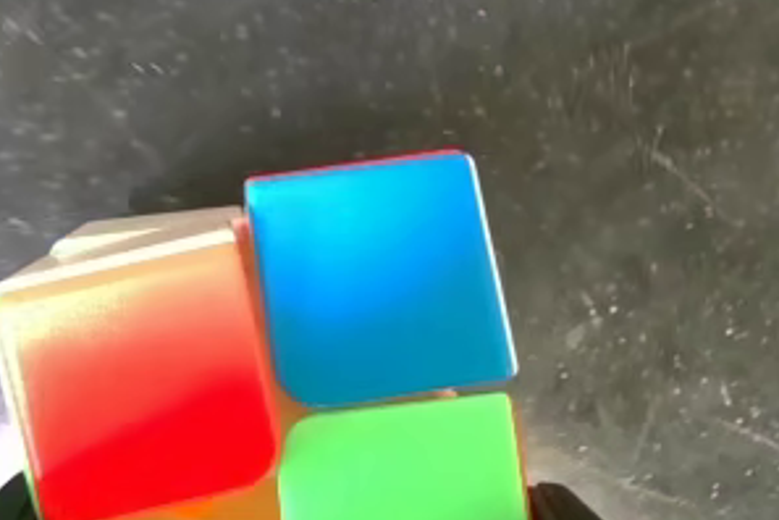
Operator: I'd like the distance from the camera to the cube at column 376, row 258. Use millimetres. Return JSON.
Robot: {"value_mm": 90}
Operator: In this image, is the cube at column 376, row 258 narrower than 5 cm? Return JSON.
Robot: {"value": true}
